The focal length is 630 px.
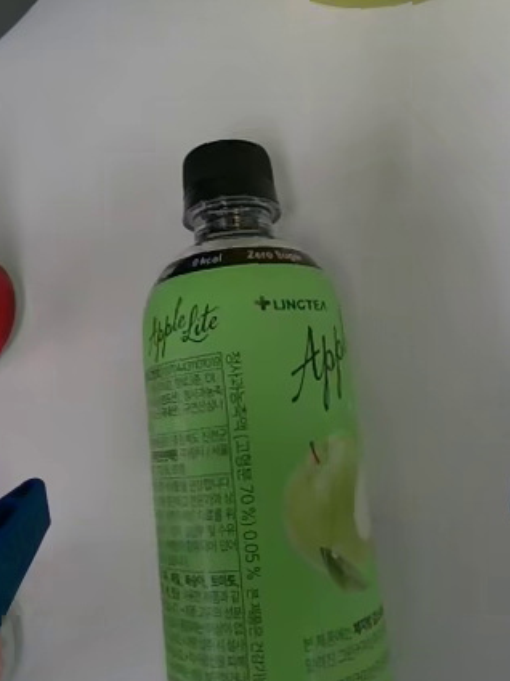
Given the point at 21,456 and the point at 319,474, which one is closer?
the point at 319,474

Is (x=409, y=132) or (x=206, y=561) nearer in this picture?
(x=206, y=561)

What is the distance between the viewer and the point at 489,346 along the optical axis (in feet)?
0.704

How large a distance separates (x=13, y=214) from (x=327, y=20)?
154 mm

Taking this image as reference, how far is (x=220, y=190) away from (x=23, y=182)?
0.395ft

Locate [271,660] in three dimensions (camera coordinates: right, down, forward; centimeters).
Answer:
(0.4, 7.8, 15.7)

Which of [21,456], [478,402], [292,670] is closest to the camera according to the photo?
[292,670]

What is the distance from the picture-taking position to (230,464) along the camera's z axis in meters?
0.166

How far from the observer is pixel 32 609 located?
0.806 ft

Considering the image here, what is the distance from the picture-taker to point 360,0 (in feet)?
0.781

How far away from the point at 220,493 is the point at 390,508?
78mm

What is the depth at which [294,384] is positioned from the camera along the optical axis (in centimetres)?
17.1

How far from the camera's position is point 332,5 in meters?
0.246

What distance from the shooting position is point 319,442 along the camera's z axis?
0.563 feet

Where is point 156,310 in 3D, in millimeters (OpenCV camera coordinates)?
(-29, -9, 186)

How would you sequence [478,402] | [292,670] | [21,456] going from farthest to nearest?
1. [21,456]
2. [478,402]
3. [292,670]

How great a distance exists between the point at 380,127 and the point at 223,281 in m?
0.104

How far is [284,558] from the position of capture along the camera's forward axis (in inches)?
6.38

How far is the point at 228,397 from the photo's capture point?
0.168 metres

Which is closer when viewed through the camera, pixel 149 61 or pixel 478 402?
pixel 478 402

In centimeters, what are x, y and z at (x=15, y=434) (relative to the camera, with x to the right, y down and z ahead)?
(-9.6, 3.7, 25.7)

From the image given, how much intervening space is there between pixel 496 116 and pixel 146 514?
0.643 ft
